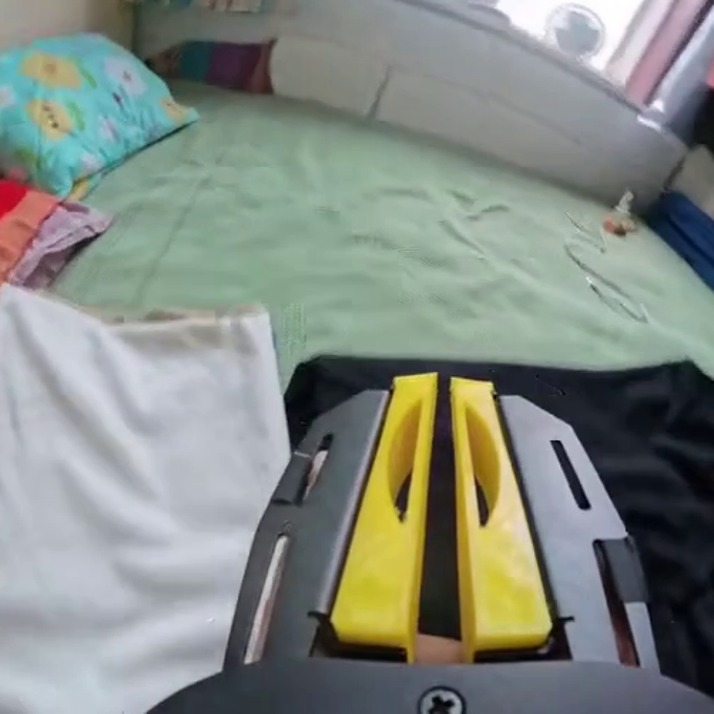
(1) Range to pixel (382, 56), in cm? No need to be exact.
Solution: roughly 123 centimetres
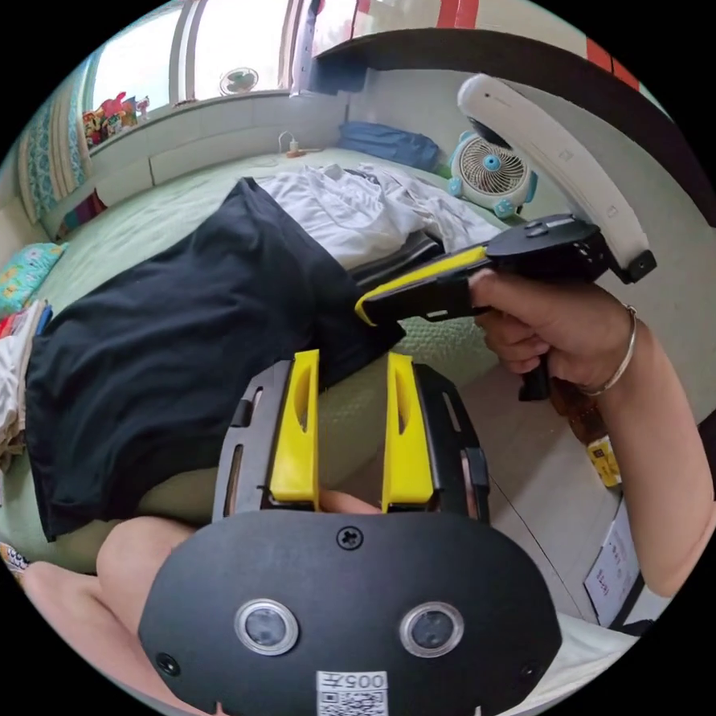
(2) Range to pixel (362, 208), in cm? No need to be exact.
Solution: roughly 31 centimetres
